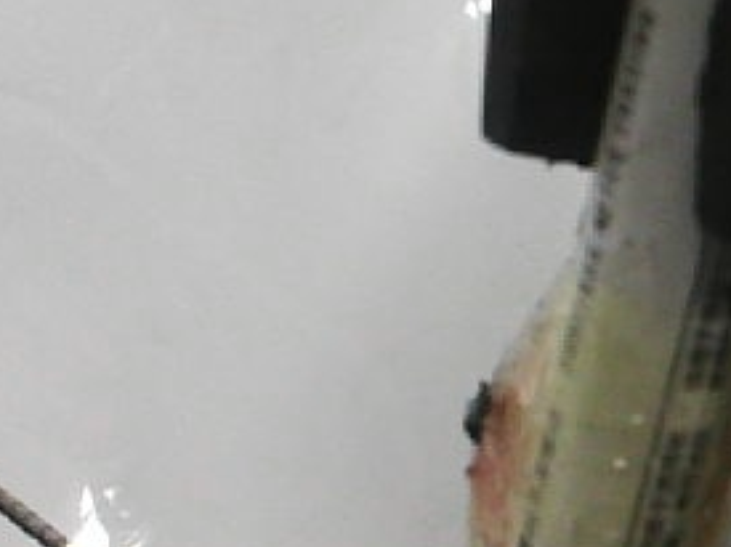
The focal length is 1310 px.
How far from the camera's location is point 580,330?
0.10m

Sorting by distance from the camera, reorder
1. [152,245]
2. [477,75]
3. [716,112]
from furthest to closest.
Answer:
[477,75] > [152,245] > [716,112]

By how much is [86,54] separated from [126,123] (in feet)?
0.04

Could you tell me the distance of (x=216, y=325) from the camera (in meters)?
0.22

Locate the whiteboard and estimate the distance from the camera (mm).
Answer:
[128,126], 229 mm

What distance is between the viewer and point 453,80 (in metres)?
0.25

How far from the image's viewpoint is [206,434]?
21.7 cm

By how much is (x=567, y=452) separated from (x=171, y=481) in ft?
0.39

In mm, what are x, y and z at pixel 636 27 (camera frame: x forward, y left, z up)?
(97, -20, 18)

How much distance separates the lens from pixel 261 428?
8.65 inches

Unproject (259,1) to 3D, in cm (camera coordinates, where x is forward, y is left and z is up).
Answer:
(24.4, 1.9, 4.9)

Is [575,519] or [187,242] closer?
[575,519]

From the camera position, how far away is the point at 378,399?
228 mm

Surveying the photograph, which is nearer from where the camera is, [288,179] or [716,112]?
[716,112]

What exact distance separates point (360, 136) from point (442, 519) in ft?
0.23

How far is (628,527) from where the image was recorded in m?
0.10

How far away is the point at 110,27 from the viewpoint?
0.765 feet

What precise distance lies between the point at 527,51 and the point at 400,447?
0.13 m
